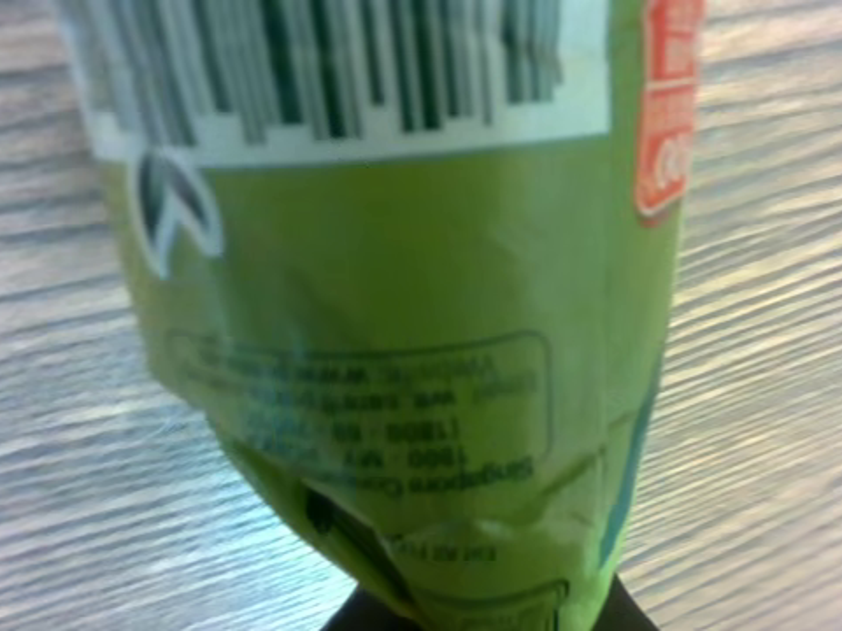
Input: How far off is the pale green packet from the fingertips in each gripper direction? Tell me briefly.
Output: About 0.2cm to the left, 4.8cm up and 1.5cm back.
